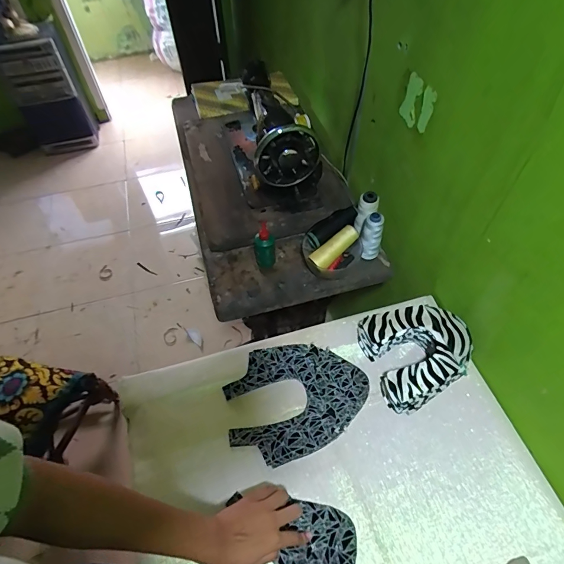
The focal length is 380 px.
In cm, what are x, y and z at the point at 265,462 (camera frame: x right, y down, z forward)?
(-2.5, 28.2, 59.6)

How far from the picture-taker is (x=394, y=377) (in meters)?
0.628

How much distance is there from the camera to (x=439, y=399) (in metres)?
0.644

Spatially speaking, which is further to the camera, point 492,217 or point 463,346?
point 463,346

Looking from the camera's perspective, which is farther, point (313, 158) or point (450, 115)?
point (313, 158)

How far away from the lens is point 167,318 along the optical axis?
5.365 ft

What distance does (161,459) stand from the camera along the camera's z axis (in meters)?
0.608

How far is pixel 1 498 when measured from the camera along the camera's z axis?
0.283 metres

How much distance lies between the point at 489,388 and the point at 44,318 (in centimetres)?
165.7

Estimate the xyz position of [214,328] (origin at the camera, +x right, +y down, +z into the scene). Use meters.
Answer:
(-0.283, 0.194, 1.598)

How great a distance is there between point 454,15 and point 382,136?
1.023 feet

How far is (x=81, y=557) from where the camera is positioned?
1.806ft

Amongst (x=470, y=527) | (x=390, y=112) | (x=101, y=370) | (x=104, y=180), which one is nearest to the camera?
(x=470, y=527)

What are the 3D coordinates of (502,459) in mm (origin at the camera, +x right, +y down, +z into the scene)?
(342, 274, 591)

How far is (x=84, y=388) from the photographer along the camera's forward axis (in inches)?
45.70

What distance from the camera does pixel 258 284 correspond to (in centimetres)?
80.6

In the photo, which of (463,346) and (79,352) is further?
(79,352)

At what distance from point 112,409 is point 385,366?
111.6cm

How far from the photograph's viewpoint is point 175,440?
623 mm

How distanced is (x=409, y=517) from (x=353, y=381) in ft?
0.678

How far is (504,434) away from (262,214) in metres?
0.637

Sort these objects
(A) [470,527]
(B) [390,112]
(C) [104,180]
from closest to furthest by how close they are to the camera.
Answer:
(A) [470,527] → (B) [390,112] → (C) [104,180]

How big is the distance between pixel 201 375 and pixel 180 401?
0.055 metres
